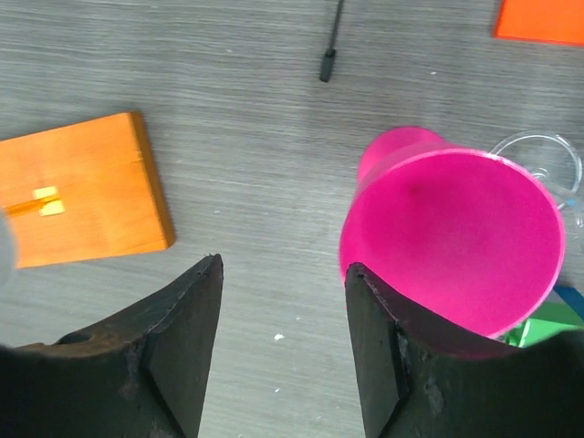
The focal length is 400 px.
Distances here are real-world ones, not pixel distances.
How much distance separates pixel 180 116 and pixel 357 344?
26.9 cm

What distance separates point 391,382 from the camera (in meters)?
0.080

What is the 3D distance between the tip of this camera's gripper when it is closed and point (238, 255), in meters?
0.212

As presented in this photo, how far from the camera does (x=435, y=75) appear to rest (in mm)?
284

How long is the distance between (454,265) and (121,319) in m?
0.155

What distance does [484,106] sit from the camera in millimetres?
284

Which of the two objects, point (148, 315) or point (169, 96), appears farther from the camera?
point (169, 96)

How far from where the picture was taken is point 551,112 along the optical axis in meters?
0.277

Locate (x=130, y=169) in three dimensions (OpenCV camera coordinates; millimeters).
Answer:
(-136, -42, 329)

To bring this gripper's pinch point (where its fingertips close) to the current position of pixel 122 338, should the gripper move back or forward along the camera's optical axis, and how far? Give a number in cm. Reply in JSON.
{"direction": "back", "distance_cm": 7.8}

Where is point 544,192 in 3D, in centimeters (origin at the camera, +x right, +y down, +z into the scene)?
(9.1, -1.0, 14.2)

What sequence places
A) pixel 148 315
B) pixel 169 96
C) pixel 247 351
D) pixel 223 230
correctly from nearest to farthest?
1. pixel 148 315
2. pixel 169 96
3. pixel 223 230
4. pixel 247 351

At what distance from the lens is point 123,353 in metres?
0.061

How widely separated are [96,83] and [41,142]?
0.070m

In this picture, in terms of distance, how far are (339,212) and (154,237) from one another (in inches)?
6.38

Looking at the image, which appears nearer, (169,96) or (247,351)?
(169,96)

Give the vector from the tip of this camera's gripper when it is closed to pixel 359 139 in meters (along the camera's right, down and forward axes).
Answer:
(0.056, -0.079, 0.158)

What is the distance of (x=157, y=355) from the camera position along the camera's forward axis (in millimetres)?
76

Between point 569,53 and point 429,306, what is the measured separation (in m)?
0.213

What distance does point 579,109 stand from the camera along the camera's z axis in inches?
10.76

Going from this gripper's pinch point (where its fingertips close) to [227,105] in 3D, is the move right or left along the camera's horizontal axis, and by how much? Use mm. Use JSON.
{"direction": "left", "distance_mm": 48}

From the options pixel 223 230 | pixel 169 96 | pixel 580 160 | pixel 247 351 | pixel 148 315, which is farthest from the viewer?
pixel 247 351

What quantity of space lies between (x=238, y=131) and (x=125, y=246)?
0.146 m

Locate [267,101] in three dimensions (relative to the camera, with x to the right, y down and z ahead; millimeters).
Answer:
(-19, -93, 312)

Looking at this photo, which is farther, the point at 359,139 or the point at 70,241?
the point at 70,241

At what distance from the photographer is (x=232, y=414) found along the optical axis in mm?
412

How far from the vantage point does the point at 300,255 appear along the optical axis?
0.345 meters
